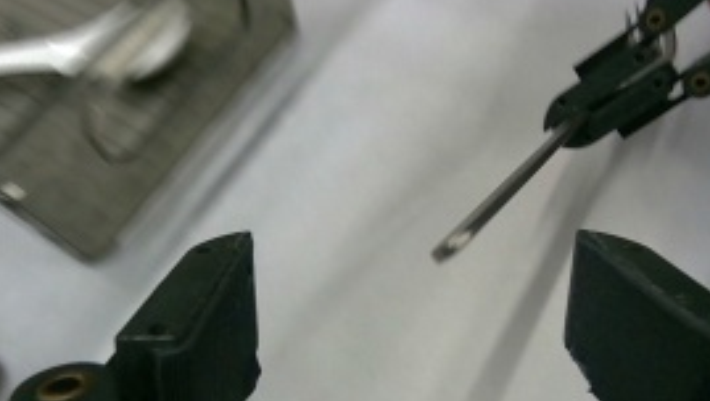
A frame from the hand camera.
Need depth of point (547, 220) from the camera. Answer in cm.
22.8 centimetres

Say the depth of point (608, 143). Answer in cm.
24.3 centimetres

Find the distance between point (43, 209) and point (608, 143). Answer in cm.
22.0 centimetres

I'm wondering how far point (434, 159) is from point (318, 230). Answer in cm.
5.8 centimetres

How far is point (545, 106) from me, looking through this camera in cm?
25.4 centimetres

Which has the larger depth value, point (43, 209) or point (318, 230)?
Point (318, 230)

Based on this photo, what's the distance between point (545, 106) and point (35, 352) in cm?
23.2 centimetres

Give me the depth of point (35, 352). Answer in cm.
21.8 centimetres

